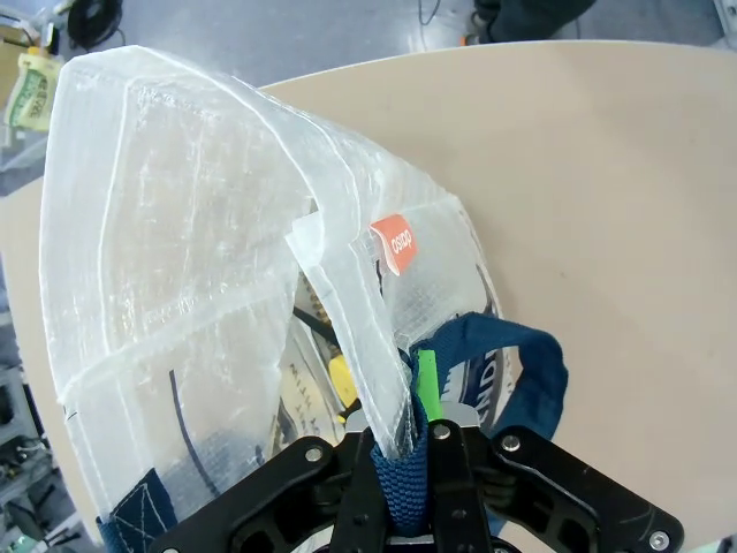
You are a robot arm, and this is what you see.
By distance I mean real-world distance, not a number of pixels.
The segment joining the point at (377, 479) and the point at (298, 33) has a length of 1384mm.
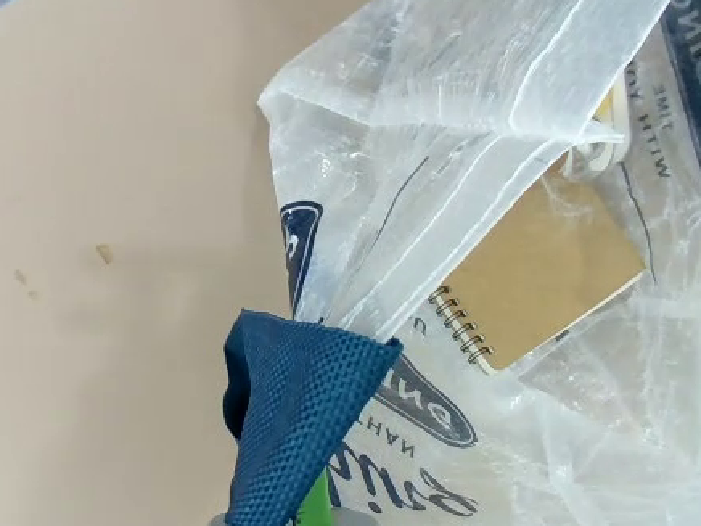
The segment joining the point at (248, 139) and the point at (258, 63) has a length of 49mm.
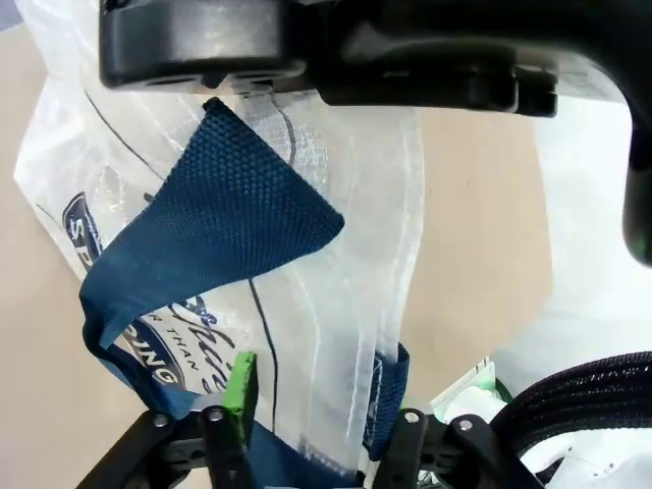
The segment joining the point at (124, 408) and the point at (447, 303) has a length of 410mm.
